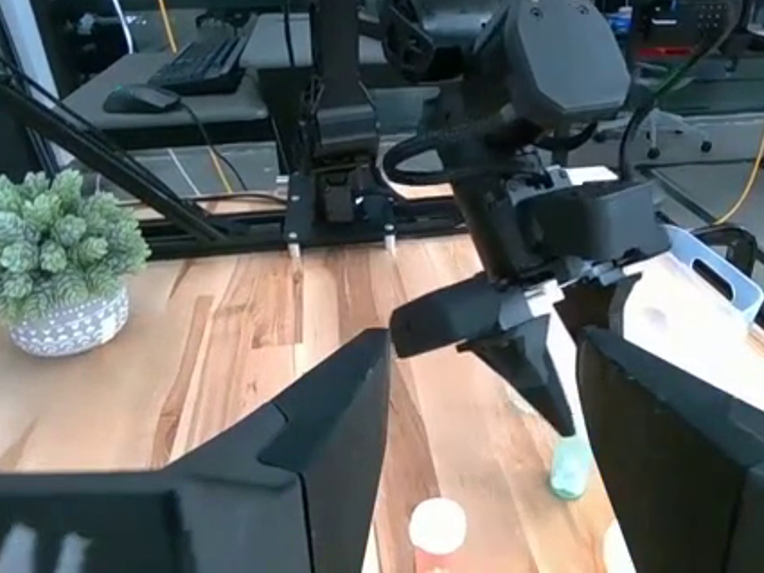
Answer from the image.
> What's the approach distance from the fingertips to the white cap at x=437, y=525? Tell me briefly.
4.2 inches in the pointing direction.
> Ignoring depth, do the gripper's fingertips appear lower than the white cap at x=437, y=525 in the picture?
No.
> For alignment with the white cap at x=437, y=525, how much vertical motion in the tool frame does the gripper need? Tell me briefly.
6.1 inches down.
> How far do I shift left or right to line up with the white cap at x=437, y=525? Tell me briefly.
Should be 0.5 inches to the left.
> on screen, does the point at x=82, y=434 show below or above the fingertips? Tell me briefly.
In the shot, the point at x=82, y=434 is below the fingertips.
